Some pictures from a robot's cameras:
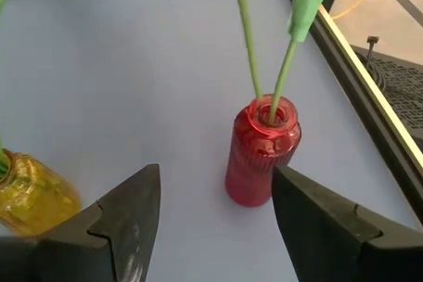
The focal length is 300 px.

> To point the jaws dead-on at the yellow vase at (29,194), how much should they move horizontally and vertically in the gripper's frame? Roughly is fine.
left: 13 cm / down: 7 cm
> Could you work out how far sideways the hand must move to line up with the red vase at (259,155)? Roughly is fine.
right: 4 cm
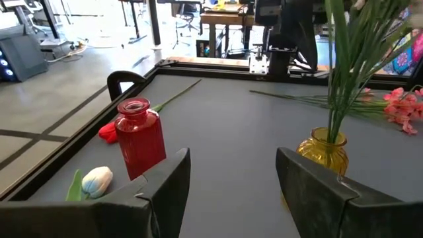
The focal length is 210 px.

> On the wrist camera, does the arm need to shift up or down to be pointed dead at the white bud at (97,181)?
down
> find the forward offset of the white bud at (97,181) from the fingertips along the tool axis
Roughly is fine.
14 cm
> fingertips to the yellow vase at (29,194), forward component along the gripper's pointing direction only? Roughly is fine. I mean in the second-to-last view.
10 cm
